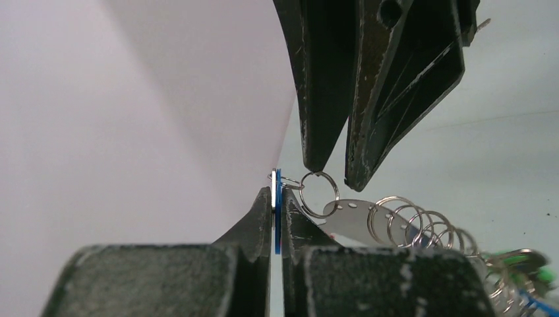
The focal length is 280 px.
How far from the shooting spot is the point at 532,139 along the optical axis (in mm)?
340

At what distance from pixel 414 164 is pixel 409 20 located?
0.374 m

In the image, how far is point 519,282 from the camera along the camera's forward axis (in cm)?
31.0

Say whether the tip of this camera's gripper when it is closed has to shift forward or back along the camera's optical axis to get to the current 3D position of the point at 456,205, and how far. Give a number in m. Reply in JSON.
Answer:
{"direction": "forward", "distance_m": 0.235}

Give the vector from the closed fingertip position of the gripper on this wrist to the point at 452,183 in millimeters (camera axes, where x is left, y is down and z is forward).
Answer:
(-243, 16, 248)

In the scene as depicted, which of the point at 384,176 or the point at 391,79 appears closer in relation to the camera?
the point at 391,79

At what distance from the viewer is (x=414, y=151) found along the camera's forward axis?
18.18 inches

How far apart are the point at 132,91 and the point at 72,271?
0.657 metres

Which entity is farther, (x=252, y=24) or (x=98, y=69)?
(x=252, y=24)

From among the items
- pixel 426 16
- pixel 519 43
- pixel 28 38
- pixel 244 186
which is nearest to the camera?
pixel 426 16

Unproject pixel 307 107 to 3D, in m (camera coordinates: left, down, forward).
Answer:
(-0.013, -0.026, 0.144)

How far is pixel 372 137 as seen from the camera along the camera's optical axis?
0.432ft

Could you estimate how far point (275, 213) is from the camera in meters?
0.109

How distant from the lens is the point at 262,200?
124 mm

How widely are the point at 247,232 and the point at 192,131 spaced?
619 millimetres

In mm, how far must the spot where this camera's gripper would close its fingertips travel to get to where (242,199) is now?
597

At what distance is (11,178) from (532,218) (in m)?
0.778

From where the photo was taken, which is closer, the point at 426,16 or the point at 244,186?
the point at 426,16

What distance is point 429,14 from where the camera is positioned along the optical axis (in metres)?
0.118

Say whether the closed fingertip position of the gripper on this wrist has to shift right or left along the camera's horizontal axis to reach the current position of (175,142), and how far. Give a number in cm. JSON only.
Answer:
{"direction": "left", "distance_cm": 24.0}

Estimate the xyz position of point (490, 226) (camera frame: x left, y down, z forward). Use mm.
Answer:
(-257, 83, 345)

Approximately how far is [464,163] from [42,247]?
2.365ft

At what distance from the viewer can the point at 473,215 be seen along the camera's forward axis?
14.31 inches

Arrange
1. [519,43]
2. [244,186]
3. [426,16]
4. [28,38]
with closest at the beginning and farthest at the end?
[426,16], [519,43], [28,38], [244,186]

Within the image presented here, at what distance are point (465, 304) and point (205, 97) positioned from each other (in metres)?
0.705

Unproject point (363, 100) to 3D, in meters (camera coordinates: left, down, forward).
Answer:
(-0.035, -0.025, 0.122)

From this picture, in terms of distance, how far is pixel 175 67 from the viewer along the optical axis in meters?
0.648
